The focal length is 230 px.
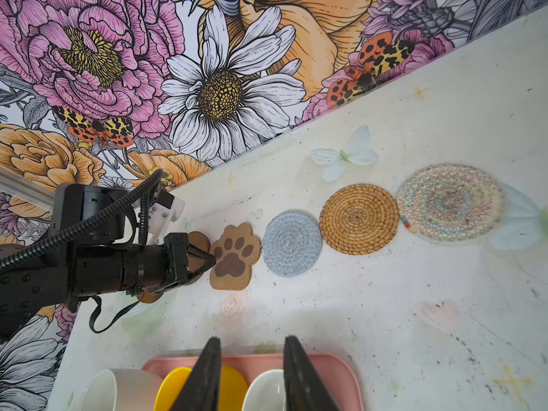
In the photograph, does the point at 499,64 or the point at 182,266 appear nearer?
the point at 182,266

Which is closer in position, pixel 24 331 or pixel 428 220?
pixel 428 220

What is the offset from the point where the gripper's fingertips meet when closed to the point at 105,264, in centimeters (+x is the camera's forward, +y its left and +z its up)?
(16.4, 19.3, -1.2)

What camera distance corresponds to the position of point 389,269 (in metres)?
0.31

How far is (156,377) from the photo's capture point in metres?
0.34

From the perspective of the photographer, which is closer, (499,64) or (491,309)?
(491,309)

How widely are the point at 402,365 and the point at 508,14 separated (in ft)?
1.69

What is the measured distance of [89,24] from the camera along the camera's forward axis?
0.35 meters

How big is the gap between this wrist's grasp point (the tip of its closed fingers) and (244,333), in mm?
291

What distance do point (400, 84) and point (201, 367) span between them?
19.72 inches

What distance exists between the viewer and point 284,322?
33.1 cm

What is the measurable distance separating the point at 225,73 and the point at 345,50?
212mm

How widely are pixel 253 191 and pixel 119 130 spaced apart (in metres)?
0.34

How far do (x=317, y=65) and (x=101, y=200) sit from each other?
0.41m

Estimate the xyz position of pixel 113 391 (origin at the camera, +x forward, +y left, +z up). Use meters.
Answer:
(0.313, 0.244, -0.265)

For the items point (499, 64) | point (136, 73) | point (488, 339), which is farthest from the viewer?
point (136, 73)

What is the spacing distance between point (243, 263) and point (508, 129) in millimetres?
400

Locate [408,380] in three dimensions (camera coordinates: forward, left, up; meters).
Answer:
(0.249, -0.140, -0.172)

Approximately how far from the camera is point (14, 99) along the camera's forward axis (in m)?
0.42

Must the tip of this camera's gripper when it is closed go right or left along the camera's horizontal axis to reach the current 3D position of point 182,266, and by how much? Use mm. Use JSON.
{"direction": "left", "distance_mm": 119}

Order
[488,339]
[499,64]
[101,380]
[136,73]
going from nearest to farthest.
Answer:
[488,339]
[101,380]
[499,64]
[136,73]

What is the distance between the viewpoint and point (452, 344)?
249 mm

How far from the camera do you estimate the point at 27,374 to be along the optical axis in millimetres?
505

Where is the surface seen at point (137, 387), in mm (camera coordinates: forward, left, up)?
(298, 196, -243)

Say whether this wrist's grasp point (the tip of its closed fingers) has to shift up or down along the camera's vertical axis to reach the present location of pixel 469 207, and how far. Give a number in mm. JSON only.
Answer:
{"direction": "up", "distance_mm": 52}

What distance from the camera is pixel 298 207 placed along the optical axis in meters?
0.41

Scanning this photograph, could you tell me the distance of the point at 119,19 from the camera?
0.35 meters
